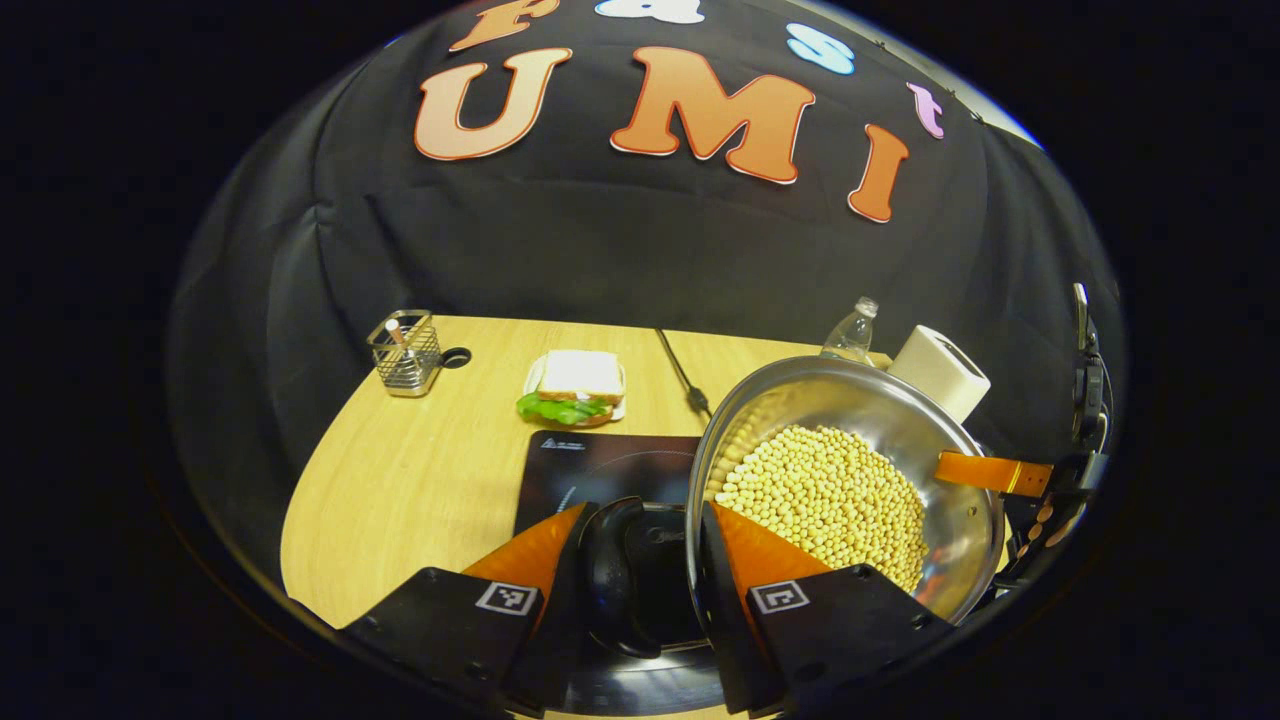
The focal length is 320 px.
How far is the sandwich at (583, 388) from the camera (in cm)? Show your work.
True span ~ 10.6 cm
Opposite edges: (537, 385), (624, 391)
Apparent span = sqrt((624 - 537)**2 + (391 - 385)**2) = 87 px
Depth = focal length * true span / apparent span = 320 * 10.6 / 87 = 39.0 cm
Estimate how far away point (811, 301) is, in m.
0.643
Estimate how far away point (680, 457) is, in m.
0.314
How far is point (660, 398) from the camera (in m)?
0.453
